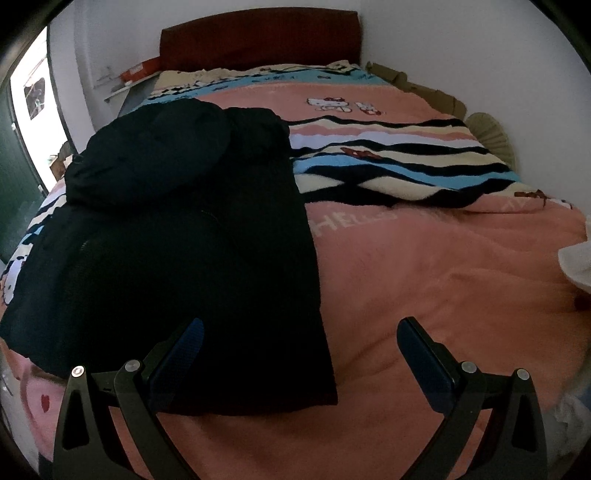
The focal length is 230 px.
Q: Give me the depth of the spot at pixel (343, 380). (Unit: meters) Just the number.
A: 0.145
Q: How distant is the spot at pixel (233, 70) from the spot at pixel (412, 228)? (Unit: meters) Just the number.
A: 1.606
Q: How far does the camera sit from the spot at pixel (233, 70)? (Unit: meters) Just the number.
A: 1.120
Q: Quick one: depth of the spot at pixel (412, 228)? (Unit: meters) Just the number.
A: 0.227
Q: I want to know how far the spot at pixel (285, 117) is from the spot at pixel (129, 177). (Unit: meters) Just the number.
A: 0.484
Q: Okay, the spot at pixel (129, 177) versus the spot at pixel (285, 117): which one's closer to the camera?
A: spot at pixel (129, 177)
Q: need distance the spot at pixel (343, 380) to the spot at pixel (375, 322)
(Unit: meters) Just the number.
A: 0.053
